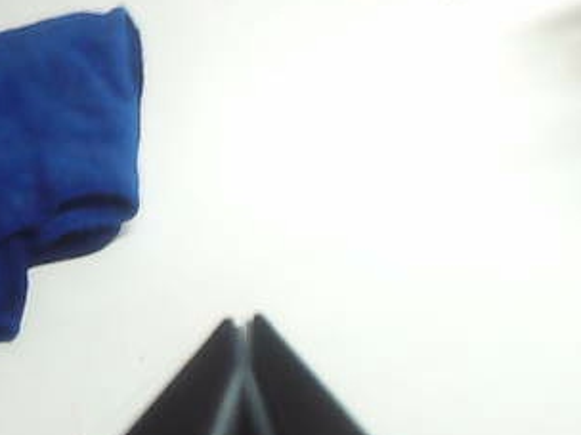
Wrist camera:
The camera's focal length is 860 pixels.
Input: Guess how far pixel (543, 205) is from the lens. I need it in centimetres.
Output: 40.7 centimetres
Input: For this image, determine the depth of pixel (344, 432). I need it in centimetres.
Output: 7.7 centimetres
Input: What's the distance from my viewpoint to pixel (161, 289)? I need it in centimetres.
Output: 41.1 centimetres
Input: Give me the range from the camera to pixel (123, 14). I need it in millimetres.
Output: 490 millimetres
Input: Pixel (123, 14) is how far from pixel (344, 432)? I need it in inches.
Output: 17.6 inches
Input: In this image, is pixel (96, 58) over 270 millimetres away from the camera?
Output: yes
